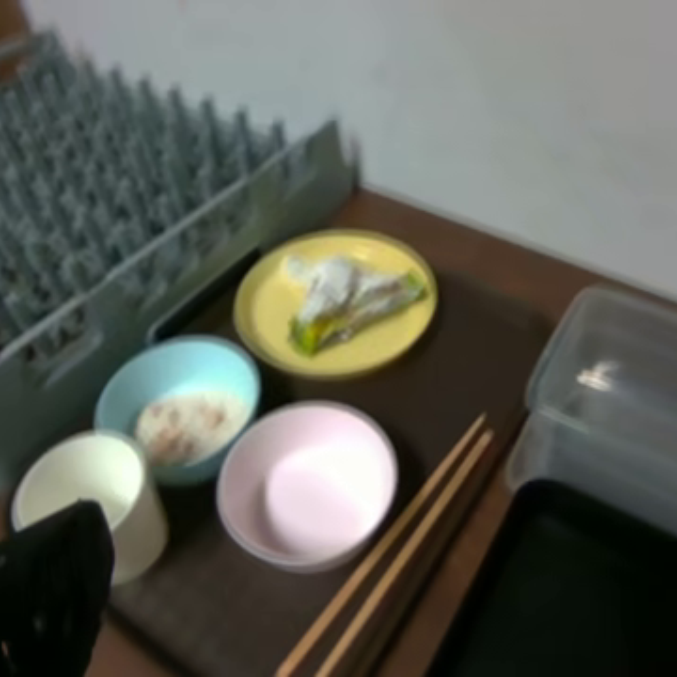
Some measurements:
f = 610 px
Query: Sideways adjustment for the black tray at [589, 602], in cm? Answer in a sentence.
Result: Lining my fingers up with the black tray at [589, 602] takes a sideways move of 12.2 cm to the right.
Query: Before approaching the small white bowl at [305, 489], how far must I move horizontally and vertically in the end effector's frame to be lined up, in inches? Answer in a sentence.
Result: In the tool frame, pointing the fingers straight at the small white bowl at [305, 489] calls for a shift of 2.9 in to the left and 8.7 in down.
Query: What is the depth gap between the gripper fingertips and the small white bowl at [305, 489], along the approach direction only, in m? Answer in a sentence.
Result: Moving straight along its axis, the tool tip reaches the level of the small white bowl at [305, 489] after 0.293 m.
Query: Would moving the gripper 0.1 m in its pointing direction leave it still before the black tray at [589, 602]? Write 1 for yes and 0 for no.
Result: 1
